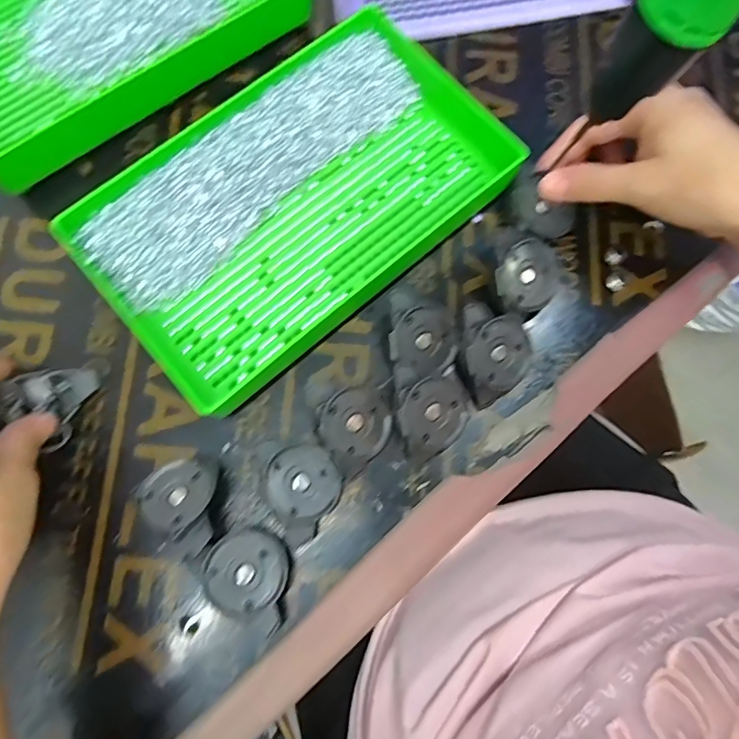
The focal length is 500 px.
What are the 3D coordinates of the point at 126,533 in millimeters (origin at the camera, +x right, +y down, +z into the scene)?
(-137, 93, 286)

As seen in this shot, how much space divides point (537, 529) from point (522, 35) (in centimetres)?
35.8

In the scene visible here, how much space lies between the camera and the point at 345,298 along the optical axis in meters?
0.309

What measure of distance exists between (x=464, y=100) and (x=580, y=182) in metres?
0.088

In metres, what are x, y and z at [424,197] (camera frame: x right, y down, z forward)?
(0.036, -0.113, 0.325)

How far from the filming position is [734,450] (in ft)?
3.350

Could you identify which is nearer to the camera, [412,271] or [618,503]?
[412,271]

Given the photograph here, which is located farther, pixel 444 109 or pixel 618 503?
pixel 618 503

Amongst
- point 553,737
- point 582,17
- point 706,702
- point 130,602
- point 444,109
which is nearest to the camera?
point 706,702

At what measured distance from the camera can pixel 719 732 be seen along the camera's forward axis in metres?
0.192

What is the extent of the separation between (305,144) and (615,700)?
0.348 meters

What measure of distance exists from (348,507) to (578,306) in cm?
19.1

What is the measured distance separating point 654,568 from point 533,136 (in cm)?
29.4

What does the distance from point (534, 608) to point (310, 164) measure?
314 mm

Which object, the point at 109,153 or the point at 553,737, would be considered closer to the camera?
the point at 553,737

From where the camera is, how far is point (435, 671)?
0.317 m

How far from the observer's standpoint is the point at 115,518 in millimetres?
290

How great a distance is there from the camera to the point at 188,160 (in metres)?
0.306

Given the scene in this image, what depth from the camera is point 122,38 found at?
337 mm

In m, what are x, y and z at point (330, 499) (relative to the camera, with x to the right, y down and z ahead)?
(-0.021, 0.073, 0.280)

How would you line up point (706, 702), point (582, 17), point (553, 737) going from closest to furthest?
1. point (706, 702)
2. point (553, 737)
3. point (582, 17)

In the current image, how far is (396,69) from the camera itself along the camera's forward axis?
33.1 cm

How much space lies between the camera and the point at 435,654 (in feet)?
1.058
